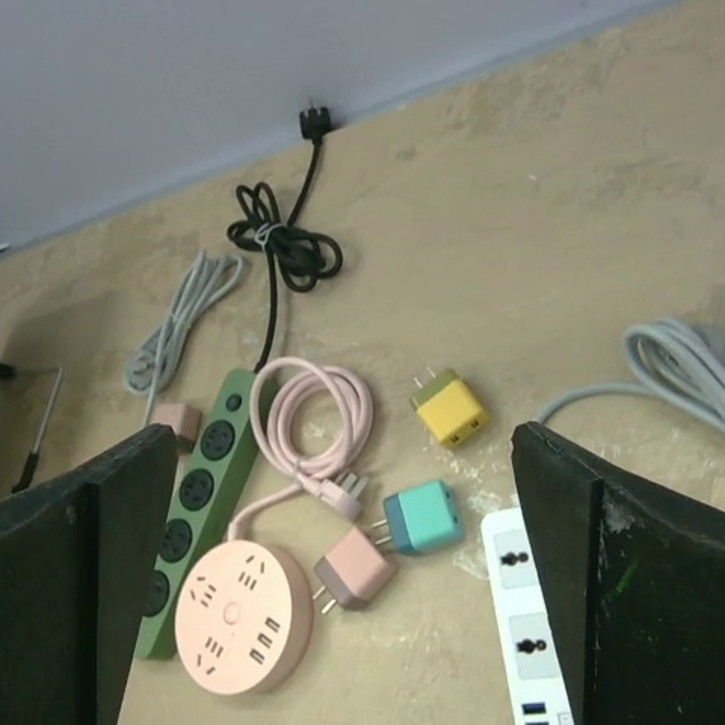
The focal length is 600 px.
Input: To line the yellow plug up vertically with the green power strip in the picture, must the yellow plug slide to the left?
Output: Yes
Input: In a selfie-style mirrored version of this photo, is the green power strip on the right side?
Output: Yes
